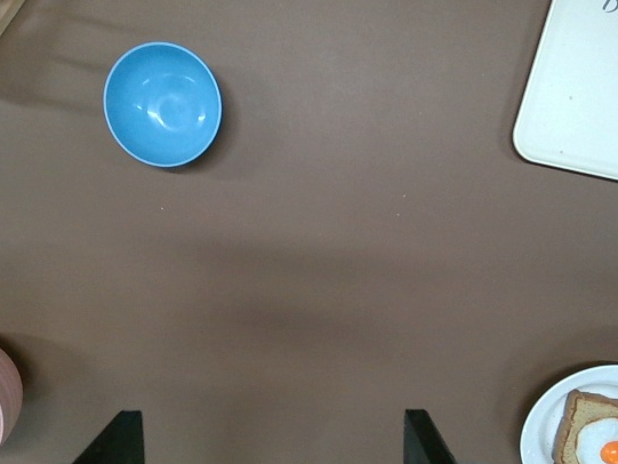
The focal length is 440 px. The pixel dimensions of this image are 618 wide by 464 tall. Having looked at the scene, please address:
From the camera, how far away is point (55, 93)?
557 mm

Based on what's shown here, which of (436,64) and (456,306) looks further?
(456,306)

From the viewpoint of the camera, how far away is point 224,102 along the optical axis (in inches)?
21.79

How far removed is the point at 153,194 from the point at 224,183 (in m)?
0.095

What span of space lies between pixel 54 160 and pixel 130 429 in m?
0.537

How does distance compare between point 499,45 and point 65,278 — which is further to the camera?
point 65,278

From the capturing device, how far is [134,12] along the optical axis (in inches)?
21.23

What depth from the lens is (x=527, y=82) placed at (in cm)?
53.8

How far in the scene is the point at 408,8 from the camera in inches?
20.88

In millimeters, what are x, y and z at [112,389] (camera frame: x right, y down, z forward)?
(-284, 227, 622)

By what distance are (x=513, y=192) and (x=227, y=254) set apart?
1.227 feet

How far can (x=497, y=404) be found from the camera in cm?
60.9

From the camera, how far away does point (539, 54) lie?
1.745ft

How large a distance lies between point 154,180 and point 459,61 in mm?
405

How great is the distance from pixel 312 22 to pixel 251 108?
12.3 cm

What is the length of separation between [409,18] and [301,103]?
0.525 ft

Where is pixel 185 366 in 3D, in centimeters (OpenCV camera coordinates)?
(-17.4, 19.0, 61.3)

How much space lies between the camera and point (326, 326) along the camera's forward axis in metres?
0.597

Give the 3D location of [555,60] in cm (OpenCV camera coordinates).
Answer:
(29.2, -20.3, 53.2)

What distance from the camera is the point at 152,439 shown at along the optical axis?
634mm
